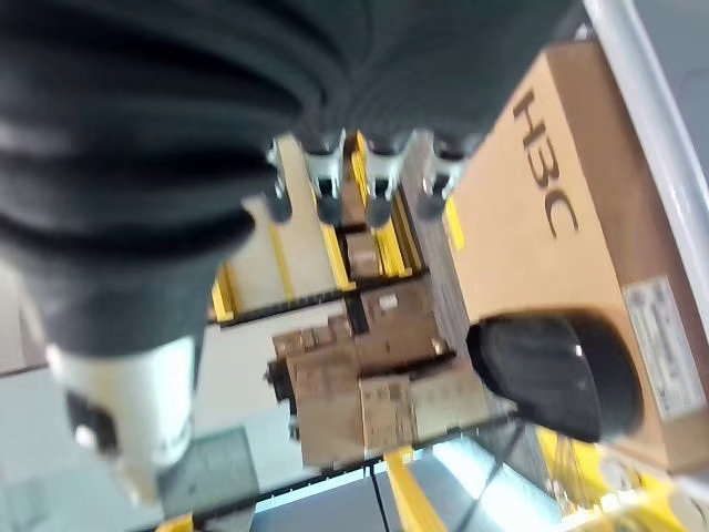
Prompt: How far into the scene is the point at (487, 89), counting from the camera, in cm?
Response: About 8.4 centimeters

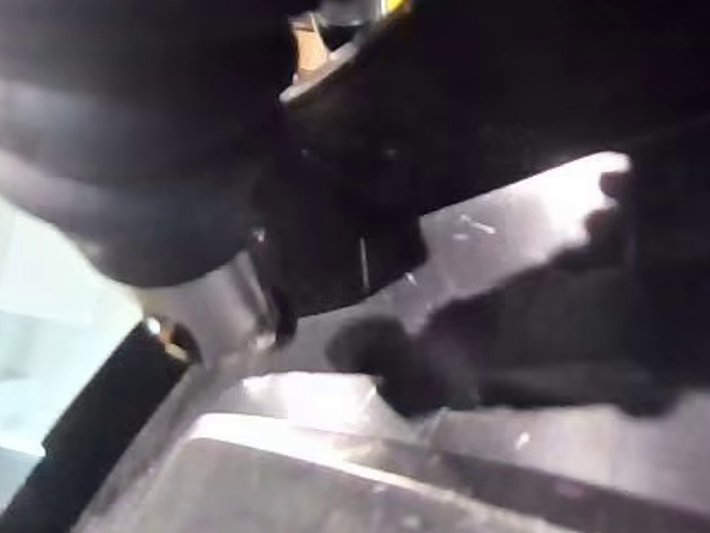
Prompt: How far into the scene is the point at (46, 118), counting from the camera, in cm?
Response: About 6.5 centimeters

